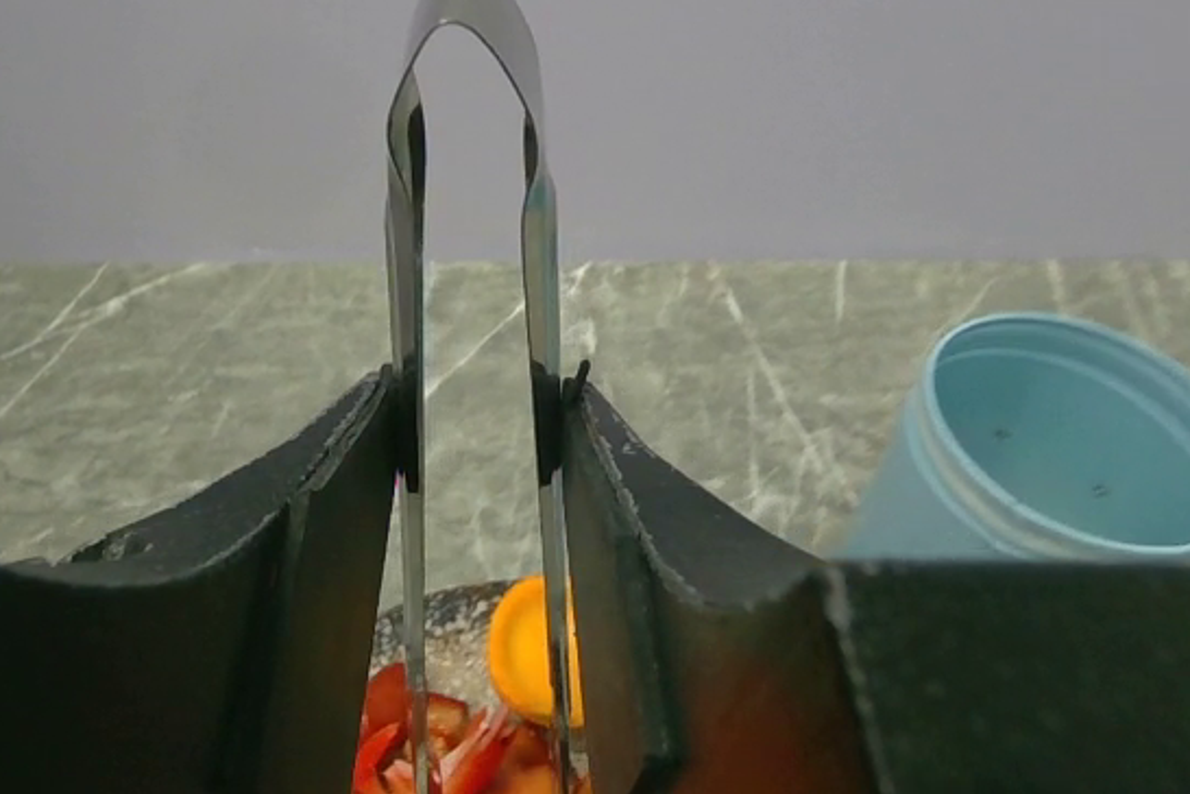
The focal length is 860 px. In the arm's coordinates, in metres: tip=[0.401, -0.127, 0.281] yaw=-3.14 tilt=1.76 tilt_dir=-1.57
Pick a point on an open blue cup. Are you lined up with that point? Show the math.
Open blue cup: at (1040, 441)
Where the gripper would land if lowered vertically: below the image
Offset right in the image ≈ 0.229 m
Offset up in the image ≈ 0.132 m
Image right, in the arm's axes = (cos(yaw), sin(yaw)) = (cos(-3.14), sin(-3.14)) = (-1.000, -0.002)
Image up, in the arm's axes = (-sin(yaw), cos(yaw)) = (0.002, -1.000)
Move = offset right · image right + offset up · image up = 0.229 · (-1.000, -0.002) + 0.132 · (0.002, -1.000) = (-0.229, -0.132) m
Target = tip + move = (0.401, -0.127) + (-0.229, -0.132) = (0.172, -0.259) m
Length of the move = √((-0.229)² + (-0.132)²) = 0.264 m
Lined up (within 0.02 m)? 0.264 ≥ 0.02, so no
